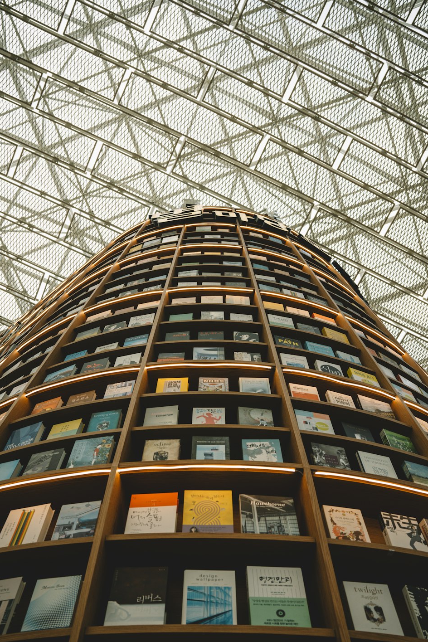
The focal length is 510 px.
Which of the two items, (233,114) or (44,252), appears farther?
(44,252)

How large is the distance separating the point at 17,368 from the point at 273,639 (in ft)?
13.4

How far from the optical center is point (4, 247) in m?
15.3

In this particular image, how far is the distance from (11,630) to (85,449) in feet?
3.70

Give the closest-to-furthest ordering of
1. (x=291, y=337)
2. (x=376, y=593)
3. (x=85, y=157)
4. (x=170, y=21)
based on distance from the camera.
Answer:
(x=376, y=593) < (x=291, y=337) < (x=170, y=21) < (x=85, y=157)

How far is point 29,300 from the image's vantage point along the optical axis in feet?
53.2

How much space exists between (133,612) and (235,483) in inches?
37.1

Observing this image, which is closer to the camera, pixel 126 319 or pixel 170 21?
pixel 126 319

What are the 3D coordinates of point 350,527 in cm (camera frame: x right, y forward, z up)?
(81, 303, -123)

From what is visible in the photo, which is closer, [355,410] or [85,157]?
[355,410]

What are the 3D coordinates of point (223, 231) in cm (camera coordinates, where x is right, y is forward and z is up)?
(16, 873, 155)

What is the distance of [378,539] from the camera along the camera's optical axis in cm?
312

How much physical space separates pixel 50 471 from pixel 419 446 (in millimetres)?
2651

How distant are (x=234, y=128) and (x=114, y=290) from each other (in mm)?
7910

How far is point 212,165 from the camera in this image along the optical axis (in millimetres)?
13306

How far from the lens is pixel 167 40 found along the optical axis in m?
11.4

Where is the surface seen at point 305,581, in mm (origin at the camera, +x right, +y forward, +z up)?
(501, 2755, -1421)

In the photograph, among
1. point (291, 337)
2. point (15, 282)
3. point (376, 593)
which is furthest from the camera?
point (15, 282)

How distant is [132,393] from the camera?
12.2ft

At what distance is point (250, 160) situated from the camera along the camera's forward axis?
1299 centimetres

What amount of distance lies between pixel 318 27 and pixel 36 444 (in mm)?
10926

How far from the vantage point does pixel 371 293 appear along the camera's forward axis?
15007 millimetres

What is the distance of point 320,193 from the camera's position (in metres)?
13.3
